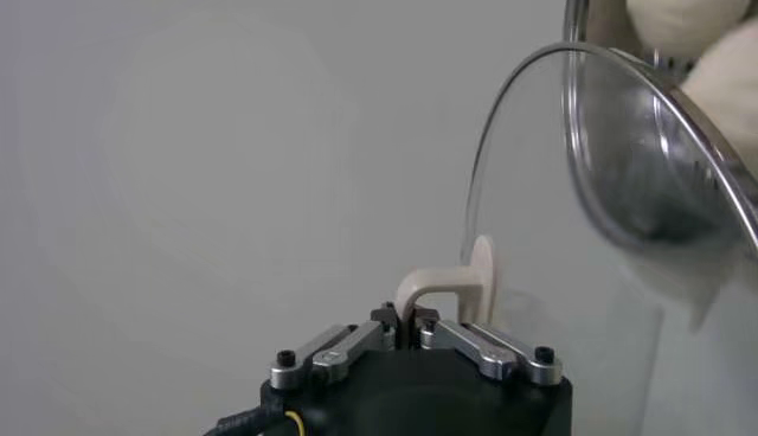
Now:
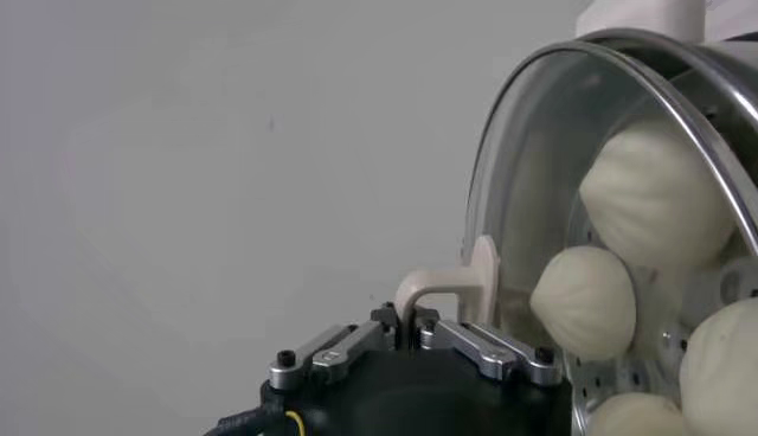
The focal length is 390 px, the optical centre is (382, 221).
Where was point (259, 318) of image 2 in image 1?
[335, 134]
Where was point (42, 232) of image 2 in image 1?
[139, 59]
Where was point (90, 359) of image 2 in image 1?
[189, 178]
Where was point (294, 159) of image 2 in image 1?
out of view
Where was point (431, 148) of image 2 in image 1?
out of view
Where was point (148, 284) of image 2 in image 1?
[233, 105]
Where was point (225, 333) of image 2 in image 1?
[304, 151]
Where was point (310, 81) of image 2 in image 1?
out of view
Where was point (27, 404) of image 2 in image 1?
[146, 218]
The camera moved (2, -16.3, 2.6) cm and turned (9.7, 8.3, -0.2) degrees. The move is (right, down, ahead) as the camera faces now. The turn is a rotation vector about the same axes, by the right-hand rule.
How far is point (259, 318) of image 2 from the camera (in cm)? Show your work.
Same point in image 1: (335, 134)
Lens distortion: small
With the camera's turn undone = (335, 134) rotated by (-9.7, -8.3, 0.2) degrees = (278, 200)
Parallax in y = 200 - 318 = -118 px
Pixels from centre = 200 - 221 = -21 px
Depth = (focal length * move down - pixels from centre * move ahead) / parallax = (390 * (-16.3) - (-21) * 2.6) / (-118) = (-6357 - (-54.6)) / (-118) = -6302.4 / (-118) = 53.4 cm
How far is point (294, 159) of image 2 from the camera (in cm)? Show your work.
Same point in image 1: out of view, so can't triangulate
Depth by eye: about 50.9 cm
